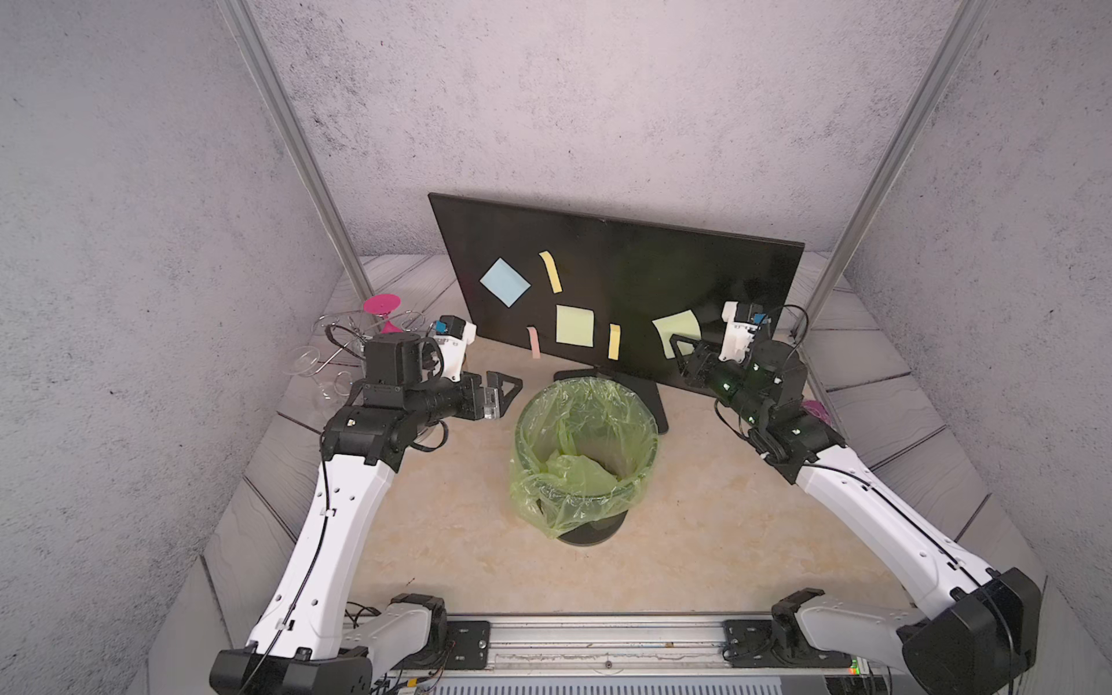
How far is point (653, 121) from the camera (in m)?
0.852
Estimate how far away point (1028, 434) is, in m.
0.649
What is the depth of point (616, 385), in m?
0.778
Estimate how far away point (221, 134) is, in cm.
69.1
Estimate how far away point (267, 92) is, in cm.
77.9
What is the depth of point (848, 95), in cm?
81.7
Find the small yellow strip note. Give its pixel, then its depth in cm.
(615, 329), 82.2 cm
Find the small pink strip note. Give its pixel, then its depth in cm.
(535, 345), 93.1 cm
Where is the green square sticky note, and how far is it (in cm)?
(574, 325), 82.9 cm
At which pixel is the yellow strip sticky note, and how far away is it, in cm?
(555, 283), 77.2 cm
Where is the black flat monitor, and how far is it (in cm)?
(606, 293), 98.0 cm
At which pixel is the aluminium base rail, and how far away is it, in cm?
(480, 646), 74.2 cm
